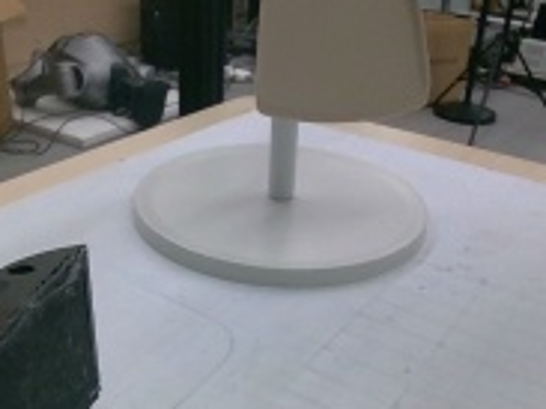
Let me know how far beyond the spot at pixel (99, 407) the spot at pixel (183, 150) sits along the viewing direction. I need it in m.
The spot at pixel (183, 150) sits deeper in the scene than the spot at pixel (99, 407), by 0.292 meters.
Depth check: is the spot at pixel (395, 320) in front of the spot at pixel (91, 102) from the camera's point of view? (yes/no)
yes
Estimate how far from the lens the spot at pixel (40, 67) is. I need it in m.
The z-distance from the camera to the spot at pixel (40, 67) is 2.685 meters.
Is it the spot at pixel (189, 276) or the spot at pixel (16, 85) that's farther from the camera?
Given the spot at pixel (189, 276) and the spot at pixel (16, 85), the farther one from the lens is the spot at pixel (16, 85).
